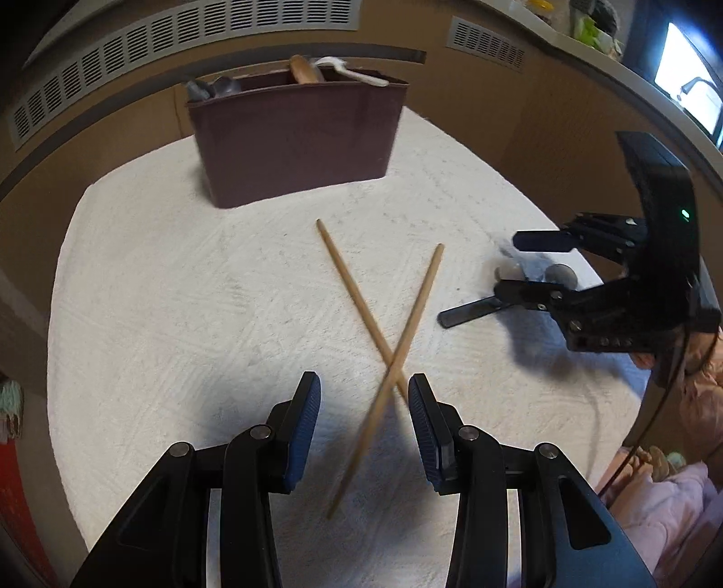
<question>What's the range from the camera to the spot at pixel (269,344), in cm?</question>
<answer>16.1 centimeters from the camera.</answer>
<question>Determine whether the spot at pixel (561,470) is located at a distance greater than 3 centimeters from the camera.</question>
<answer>yes</answer>
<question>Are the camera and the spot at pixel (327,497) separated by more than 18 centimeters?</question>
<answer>no</answer>
